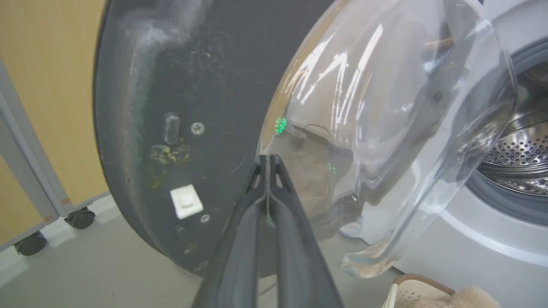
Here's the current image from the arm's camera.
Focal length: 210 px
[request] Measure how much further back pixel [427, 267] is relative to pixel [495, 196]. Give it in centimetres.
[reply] 11.5 cm
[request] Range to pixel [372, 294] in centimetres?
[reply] 52.3 cm
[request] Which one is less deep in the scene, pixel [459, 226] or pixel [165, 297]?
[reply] Pixel [459, 226]
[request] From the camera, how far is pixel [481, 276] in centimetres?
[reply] 42.4 cm
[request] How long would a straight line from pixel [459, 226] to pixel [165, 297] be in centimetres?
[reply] 69.3 cm
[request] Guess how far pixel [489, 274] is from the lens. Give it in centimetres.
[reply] 41.3 cm
